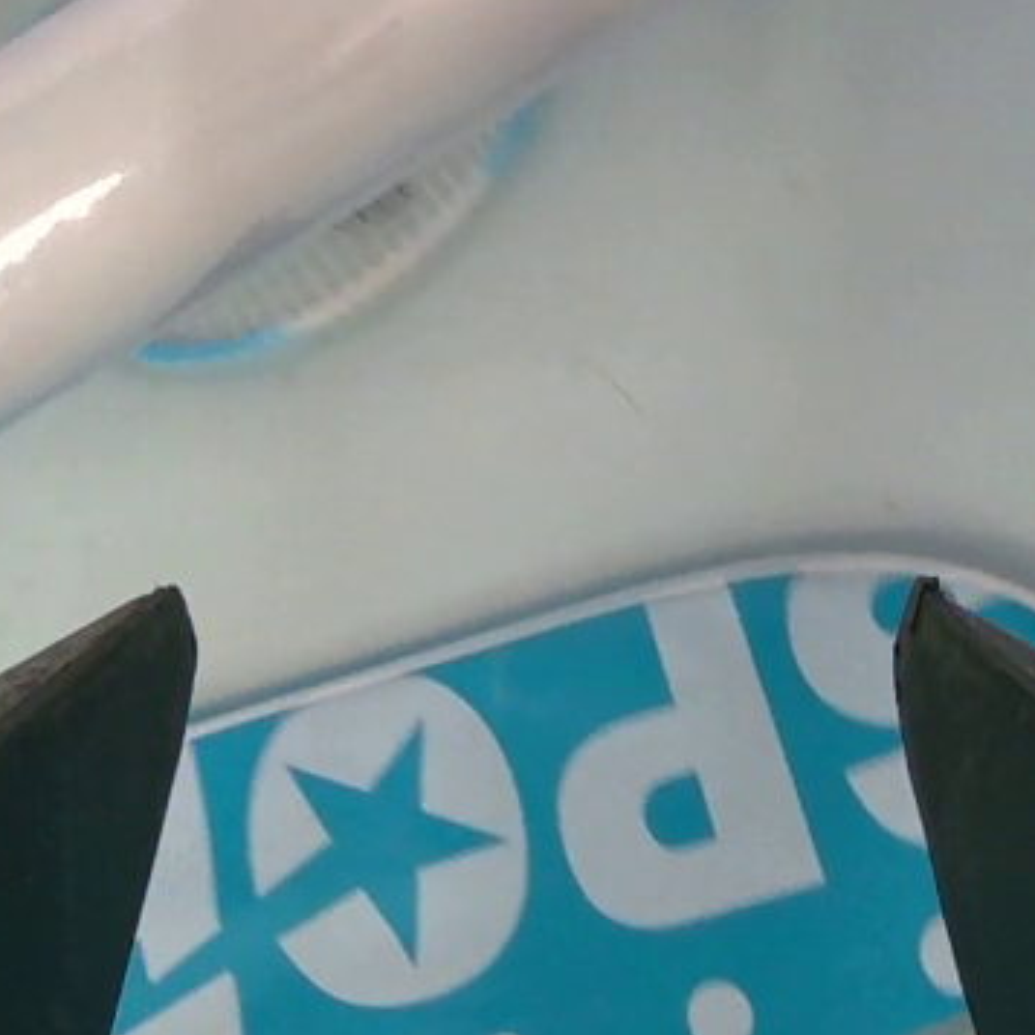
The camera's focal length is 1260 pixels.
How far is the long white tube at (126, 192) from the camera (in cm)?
24.2
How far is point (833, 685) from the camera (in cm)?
39.4
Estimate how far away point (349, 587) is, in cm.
45.5
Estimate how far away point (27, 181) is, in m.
0.240
